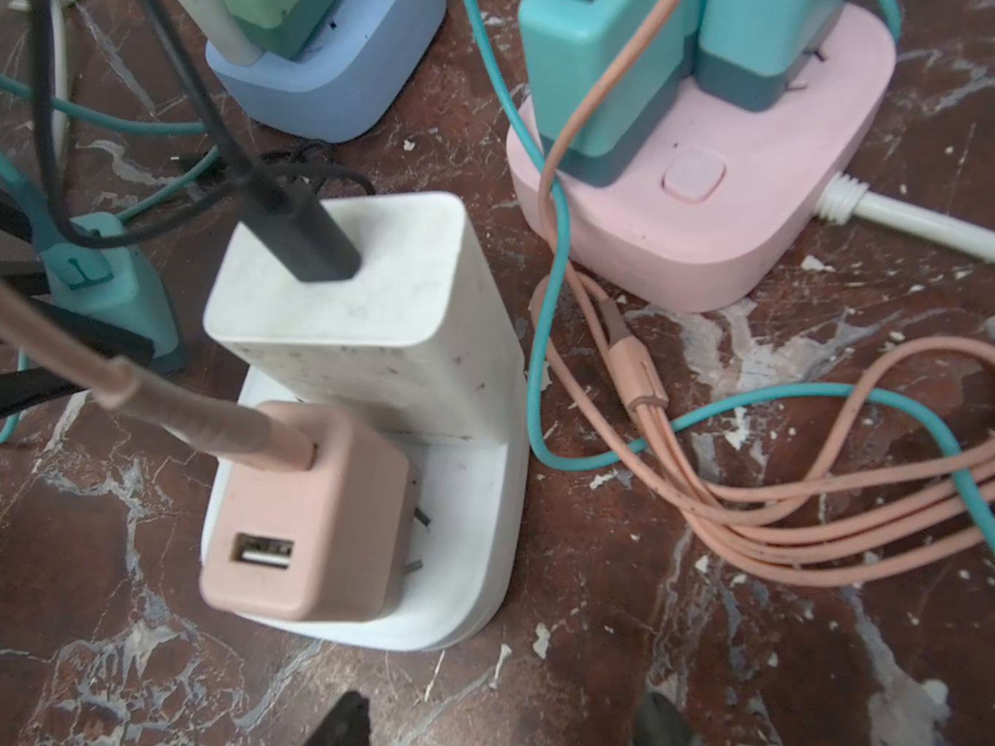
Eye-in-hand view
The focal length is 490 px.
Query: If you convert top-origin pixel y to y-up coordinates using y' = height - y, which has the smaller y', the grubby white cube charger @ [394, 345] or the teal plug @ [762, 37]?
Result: the grubby white cube charger
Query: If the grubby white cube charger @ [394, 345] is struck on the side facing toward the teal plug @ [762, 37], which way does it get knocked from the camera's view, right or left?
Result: left
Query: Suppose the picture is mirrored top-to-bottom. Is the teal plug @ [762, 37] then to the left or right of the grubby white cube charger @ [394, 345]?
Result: right
